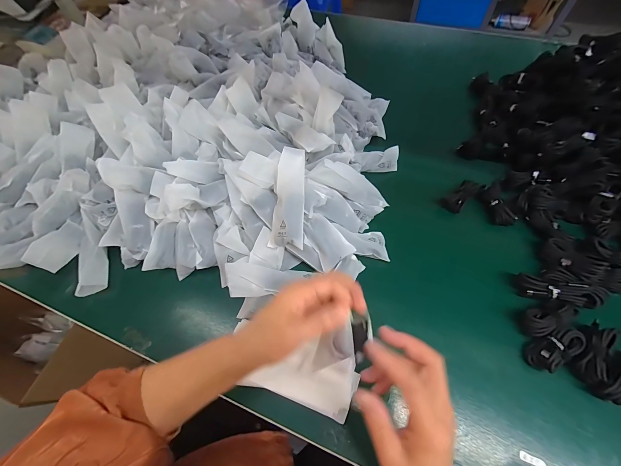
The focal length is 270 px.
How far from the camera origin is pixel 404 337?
256mm

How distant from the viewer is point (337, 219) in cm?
45.2

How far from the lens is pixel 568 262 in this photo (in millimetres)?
395

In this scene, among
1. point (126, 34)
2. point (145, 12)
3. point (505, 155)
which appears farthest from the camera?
point (145, 12)

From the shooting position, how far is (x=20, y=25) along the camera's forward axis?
712 mm

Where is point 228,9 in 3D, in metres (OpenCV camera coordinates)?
(-0.221, -0.602, 0.724)

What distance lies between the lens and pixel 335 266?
1.381 ft

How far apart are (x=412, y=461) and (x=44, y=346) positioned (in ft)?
4.125

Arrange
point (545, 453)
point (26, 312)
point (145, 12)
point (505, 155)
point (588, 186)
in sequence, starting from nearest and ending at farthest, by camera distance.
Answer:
1. point (545, 453)
2. point (588, 186)
3. point (505, 155)
4. point (145, 12)
5. point (26, 312)

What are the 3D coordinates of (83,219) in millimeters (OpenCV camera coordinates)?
(-401, -23, 477)

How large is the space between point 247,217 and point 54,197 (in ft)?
1.101

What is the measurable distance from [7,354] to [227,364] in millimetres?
1182

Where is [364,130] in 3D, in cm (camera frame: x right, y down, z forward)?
(11.1, -20.9, 55.0)

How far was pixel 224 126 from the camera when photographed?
465 millimetres

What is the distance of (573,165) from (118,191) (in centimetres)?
76.8

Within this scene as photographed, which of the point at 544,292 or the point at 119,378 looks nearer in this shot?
the point at 119,378

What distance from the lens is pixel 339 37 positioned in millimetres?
692

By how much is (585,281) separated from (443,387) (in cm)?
31.5

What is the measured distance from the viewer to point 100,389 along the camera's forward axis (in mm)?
277

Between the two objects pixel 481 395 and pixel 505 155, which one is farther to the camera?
pixel 505 155

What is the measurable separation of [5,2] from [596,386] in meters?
1.440

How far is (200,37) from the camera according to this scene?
677 mm
